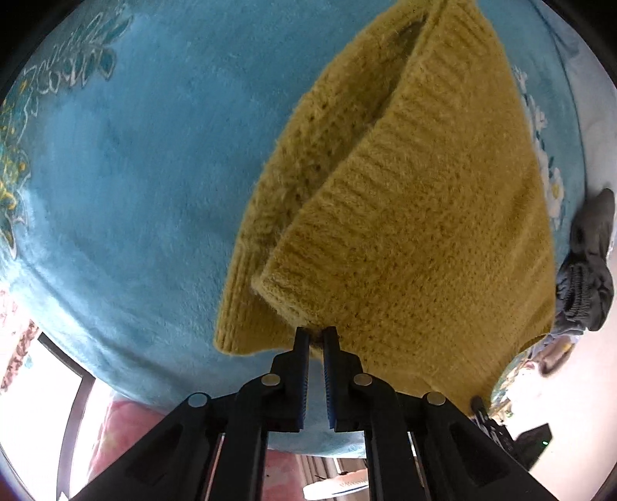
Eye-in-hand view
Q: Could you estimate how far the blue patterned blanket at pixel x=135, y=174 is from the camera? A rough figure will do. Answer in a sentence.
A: The camera is separated from the blue patterned blanket at pixel x=135, y=174 by 110 millimeters.
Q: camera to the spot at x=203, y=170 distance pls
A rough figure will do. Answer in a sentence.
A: The z-distance from the camera to the spot at x=203, y=170 is 120 millimeters.
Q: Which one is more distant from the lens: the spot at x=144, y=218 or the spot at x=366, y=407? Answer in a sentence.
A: Between the spot at x=144, y=218 and the spot at x=366, y=407, the more distant from the lens is the spot at x=144, y=218.
